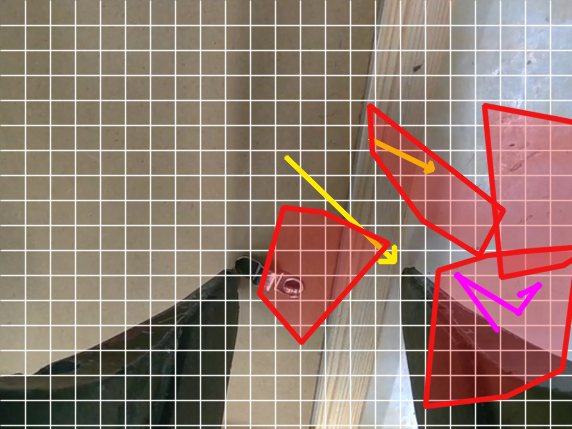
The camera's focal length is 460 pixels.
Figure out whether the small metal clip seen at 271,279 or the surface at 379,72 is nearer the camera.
surface at 379,72
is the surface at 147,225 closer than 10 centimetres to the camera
no
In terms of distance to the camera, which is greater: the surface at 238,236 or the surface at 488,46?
surface at 238,236
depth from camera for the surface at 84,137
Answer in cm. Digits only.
14.9
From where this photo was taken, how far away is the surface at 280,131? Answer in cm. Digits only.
13.4
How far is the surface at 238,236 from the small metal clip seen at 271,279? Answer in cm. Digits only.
1.8
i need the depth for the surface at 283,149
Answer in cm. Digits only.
13.6
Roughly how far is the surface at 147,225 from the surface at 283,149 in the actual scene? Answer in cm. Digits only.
5.4
